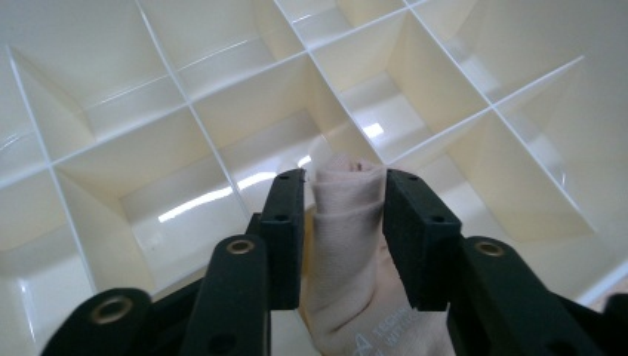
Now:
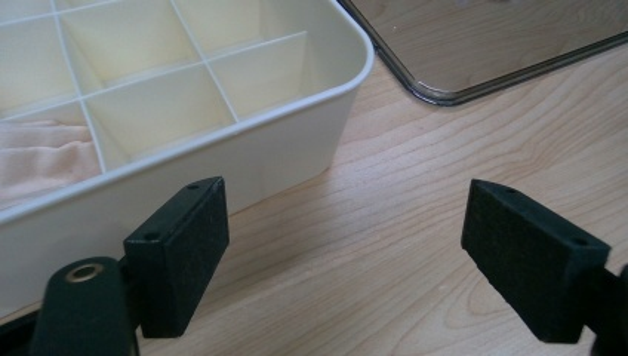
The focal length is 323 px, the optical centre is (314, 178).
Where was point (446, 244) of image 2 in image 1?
out of view
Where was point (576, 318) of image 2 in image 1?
on the gripper
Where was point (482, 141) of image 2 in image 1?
out of view
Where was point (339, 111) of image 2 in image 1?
out of view
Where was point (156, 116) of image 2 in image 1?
[413, 162]
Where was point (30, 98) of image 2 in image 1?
[243, 135]
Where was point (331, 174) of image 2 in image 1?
hidden
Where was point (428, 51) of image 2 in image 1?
out of view
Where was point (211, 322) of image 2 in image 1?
out of view
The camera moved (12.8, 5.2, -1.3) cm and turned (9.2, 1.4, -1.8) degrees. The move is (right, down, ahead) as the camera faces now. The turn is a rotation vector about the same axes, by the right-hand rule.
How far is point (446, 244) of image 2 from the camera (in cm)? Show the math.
In image 1: out of view, so can't triangulate
Depth ≈ 17.7 cm
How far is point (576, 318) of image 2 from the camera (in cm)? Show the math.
In image 1: it moves with the camera, so can't triangulate
Depth ≈ 6.4 cm
